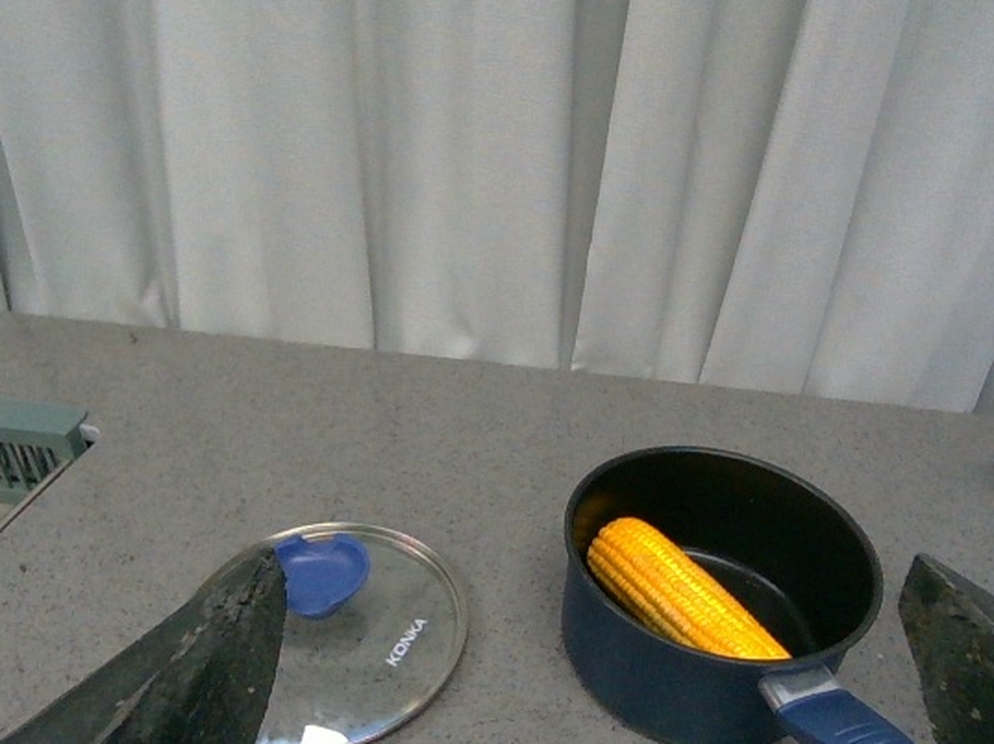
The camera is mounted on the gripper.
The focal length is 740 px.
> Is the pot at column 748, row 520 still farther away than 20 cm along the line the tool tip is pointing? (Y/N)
Y
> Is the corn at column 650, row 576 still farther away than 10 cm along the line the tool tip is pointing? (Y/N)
Y
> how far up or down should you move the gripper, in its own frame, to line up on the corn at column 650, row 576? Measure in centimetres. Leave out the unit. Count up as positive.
-20.8
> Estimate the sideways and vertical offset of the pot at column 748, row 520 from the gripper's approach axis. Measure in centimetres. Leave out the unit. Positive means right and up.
[+14.0, -21.9]
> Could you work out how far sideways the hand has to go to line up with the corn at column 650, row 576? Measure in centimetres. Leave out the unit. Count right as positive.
+6.4
